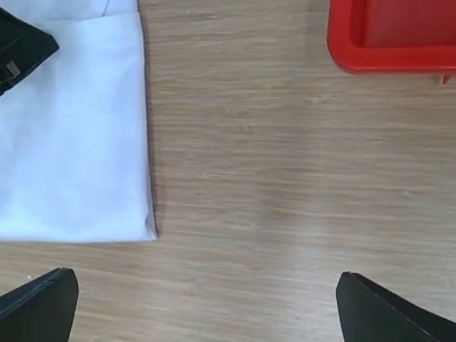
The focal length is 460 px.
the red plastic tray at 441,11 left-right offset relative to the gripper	Right 163 mm.
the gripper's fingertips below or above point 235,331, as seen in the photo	Above.
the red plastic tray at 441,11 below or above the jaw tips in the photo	Above.
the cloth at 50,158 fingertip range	306 mm.
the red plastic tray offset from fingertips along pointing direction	238 mm.
